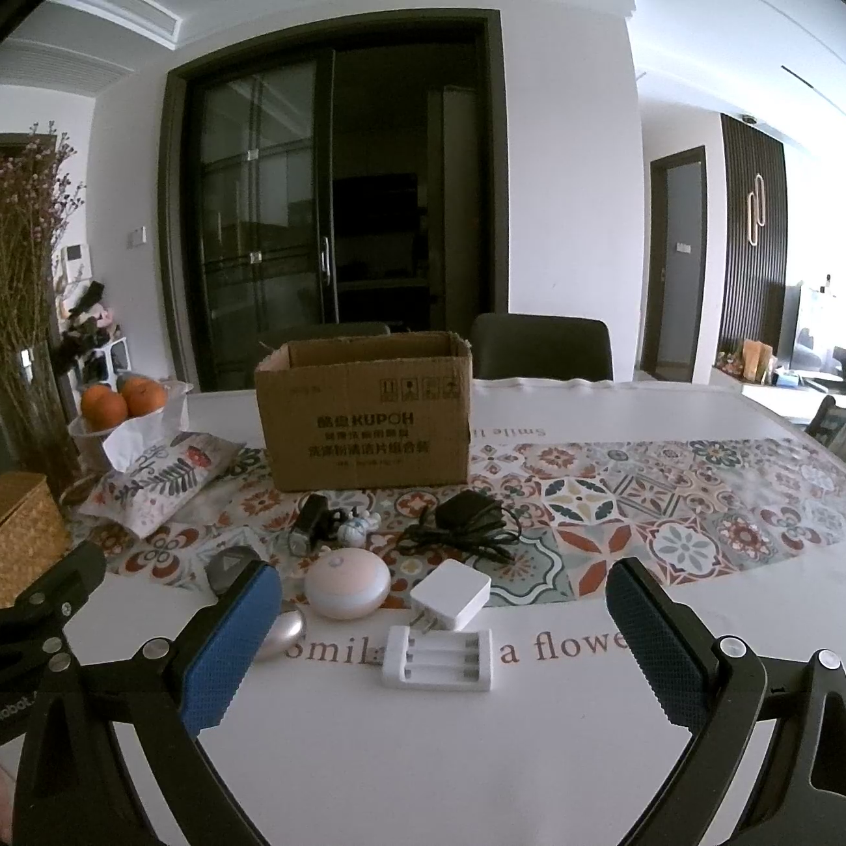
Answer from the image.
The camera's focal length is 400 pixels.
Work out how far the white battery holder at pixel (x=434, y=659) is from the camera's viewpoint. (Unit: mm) 253
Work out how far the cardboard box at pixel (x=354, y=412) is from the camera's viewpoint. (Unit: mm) 402
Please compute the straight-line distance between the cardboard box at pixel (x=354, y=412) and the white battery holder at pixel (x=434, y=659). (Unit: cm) 25.0
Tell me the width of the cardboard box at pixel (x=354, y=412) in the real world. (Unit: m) 0.220
